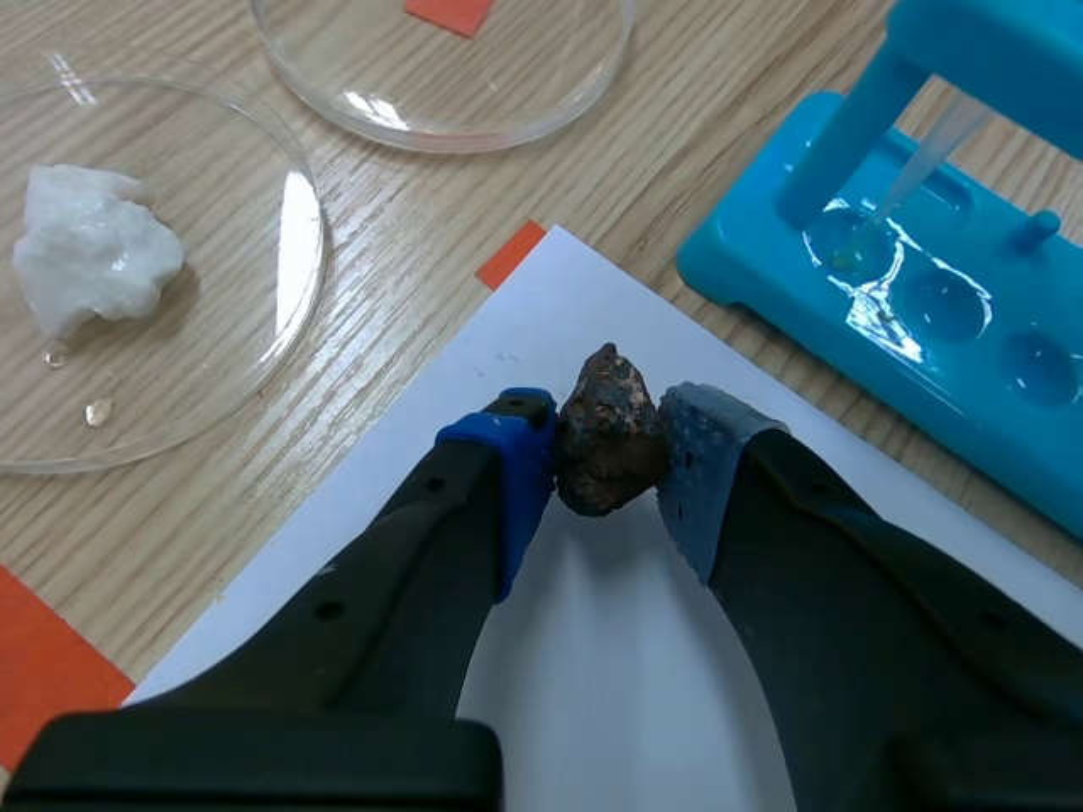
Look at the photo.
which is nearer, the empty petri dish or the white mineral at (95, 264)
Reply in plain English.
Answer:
When the empty petri dish and the white mineral at (95, 264) are compared by distance to the camera, the closer is the white mineral.
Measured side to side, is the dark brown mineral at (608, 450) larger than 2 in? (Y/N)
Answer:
N
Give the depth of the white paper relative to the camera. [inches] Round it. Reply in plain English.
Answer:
The depth of the white paper is 5 in.
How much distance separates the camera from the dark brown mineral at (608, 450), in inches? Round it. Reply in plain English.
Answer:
The z-distance from the camera to the dark brown mineral at (608, 450) is 5 in.
